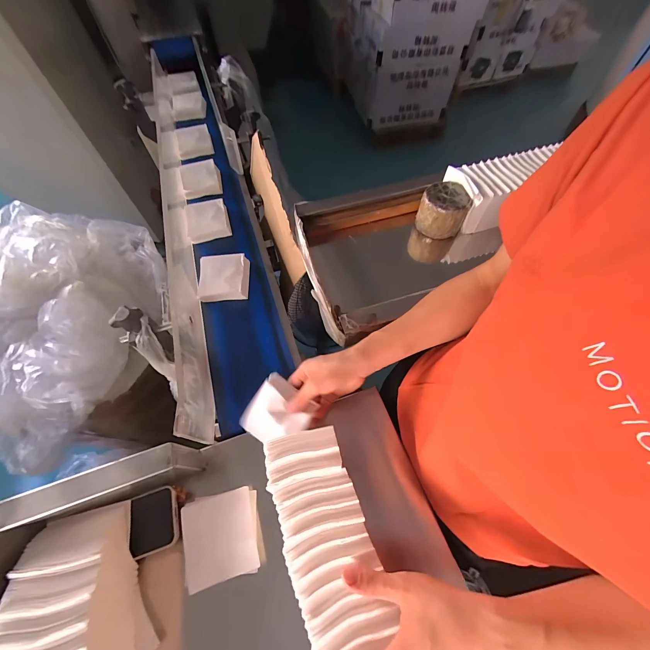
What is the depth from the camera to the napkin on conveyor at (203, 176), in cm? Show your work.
Edge pixels: (181, 183), (220, 176)
Real size across the line of sight ≈ 10.1 cm
Size in pixels = √((220 − 181)² + (183 − 176)²) = 40 px
Focal length ≈ 300 px
Distance = focal length × real size ÷ size in pixels = 300 × 10.1 ÷ 40 = 75.8 cm
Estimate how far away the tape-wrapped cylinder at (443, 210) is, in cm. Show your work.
Edge pixels: (443, 181), (443, 240)
Real size across the line of sight ≈ 11.6 cm
Size in pixels = 240 − 181 = 59 px
Distance = focal length × real size ÷ size in pixels = 300 × 11.6 ÷ 59 = 59.0 cm
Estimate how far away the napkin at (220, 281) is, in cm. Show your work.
Edge pixels: (199, 278), (249, 278)
Real size across the line of sight ≈ 10.1 cm
Size in pixels = 249 − 199 = 50 px
Distance = focal length × real size ÷ size in pixels = 300 × 10.1 ÷ 50 = 60.6 cm
